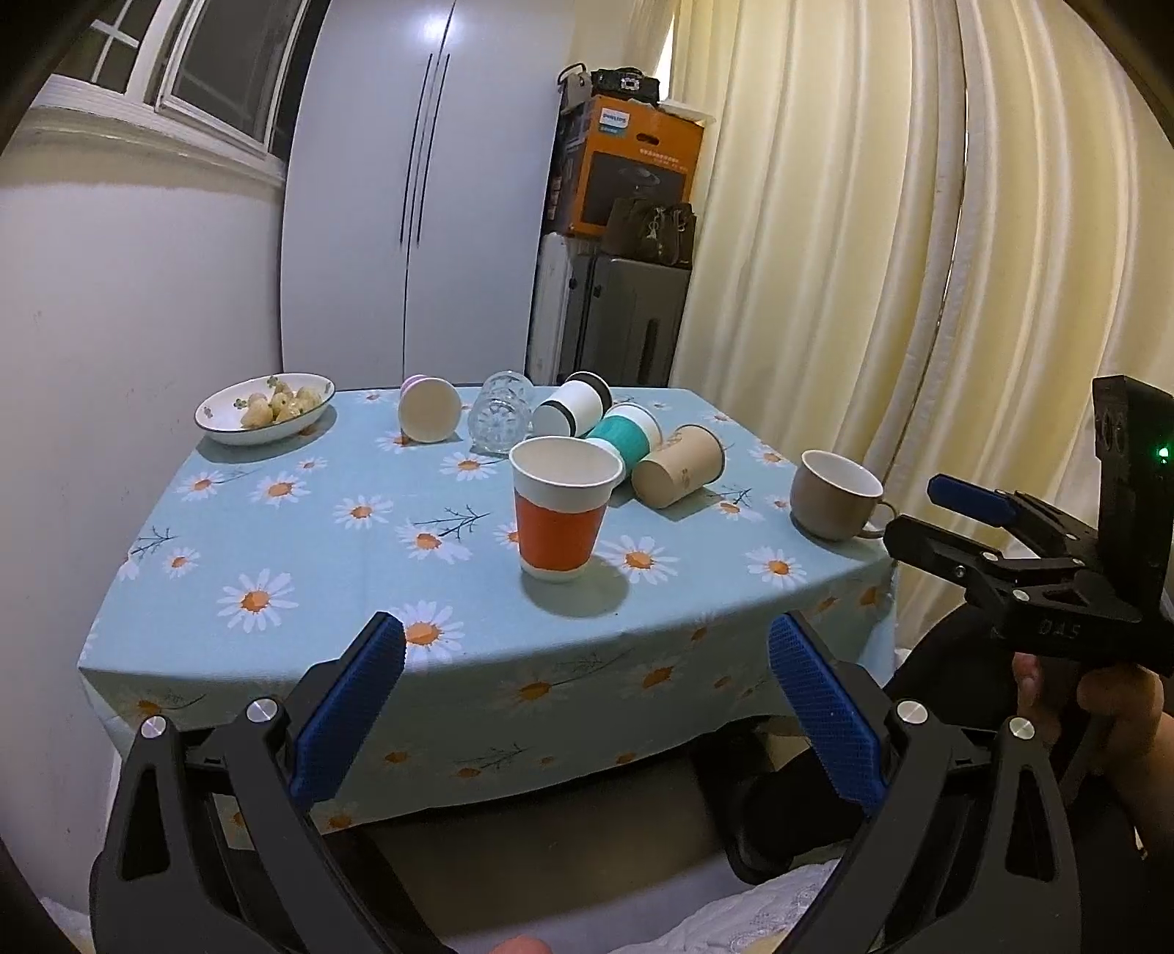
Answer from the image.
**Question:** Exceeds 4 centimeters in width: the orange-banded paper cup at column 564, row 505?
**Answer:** yes

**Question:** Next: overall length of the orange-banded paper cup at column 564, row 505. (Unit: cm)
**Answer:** 10.5 centimeters

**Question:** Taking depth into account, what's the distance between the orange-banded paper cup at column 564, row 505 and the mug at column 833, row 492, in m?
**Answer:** 0.279 meters

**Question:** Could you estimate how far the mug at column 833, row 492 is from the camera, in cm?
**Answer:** 40.2 centimeters

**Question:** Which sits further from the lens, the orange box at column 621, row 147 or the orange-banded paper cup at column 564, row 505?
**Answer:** the orange box

